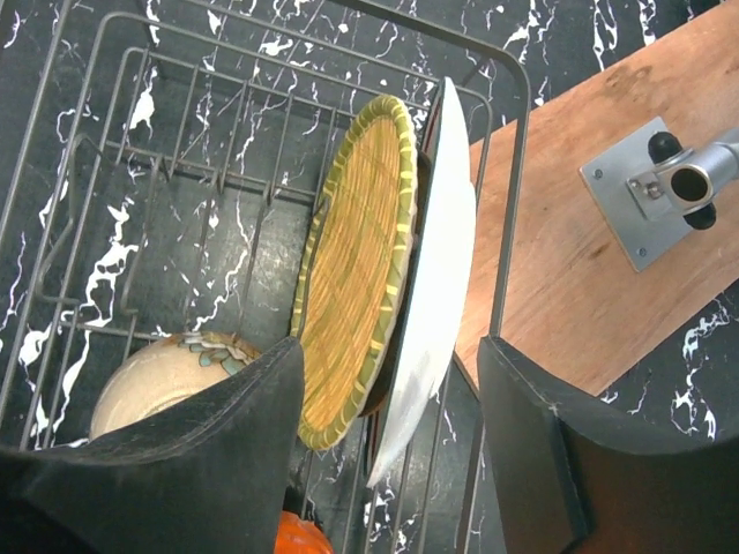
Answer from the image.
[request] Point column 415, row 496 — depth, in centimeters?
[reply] 36
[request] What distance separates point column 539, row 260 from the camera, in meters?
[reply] 0.38
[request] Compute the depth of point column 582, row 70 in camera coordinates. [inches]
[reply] 17
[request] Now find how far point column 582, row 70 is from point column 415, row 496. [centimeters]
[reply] 38
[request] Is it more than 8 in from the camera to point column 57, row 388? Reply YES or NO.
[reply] YES
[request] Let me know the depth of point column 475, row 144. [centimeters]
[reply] 38
